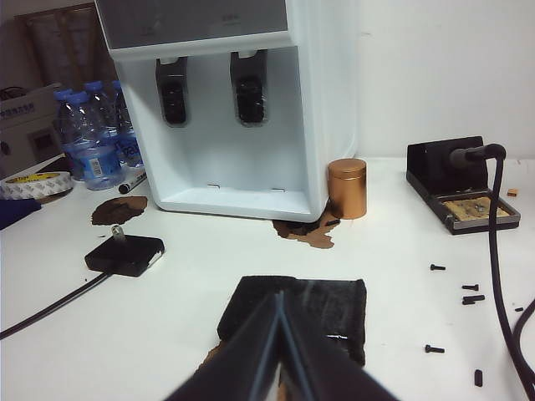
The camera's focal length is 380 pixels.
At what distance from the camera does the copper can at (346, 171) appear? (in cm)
About 44.9 centimeters.

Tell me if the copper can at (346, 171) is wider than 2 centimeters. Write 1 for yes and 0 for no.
1

